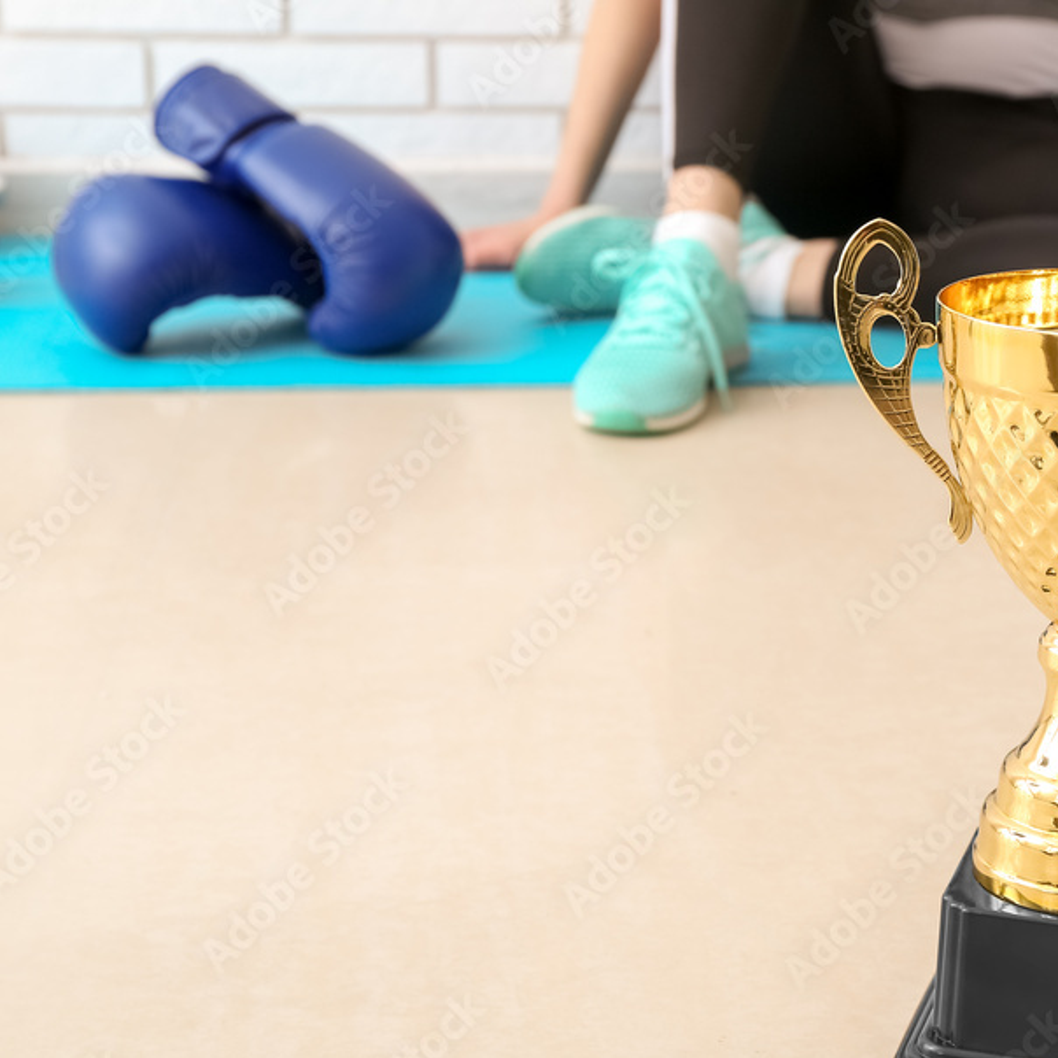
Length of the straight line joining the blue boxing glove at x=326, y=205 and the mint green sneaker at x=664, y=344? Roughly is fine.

1 ft.

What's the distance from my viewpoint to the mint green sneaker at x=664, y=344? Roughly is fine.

6 ft.

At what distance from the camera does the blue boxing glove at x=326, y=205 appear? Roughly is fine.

6 ft.

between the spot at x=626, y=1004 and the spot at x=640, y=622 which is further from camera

The spot at x=640, y=622.

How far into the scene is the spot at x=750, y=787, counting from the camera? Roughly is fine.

4 ft.

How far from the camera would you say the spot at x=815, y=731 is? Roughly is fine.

5 ft.

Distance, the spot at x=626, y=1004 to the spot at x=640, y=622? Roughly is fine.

1 ft.

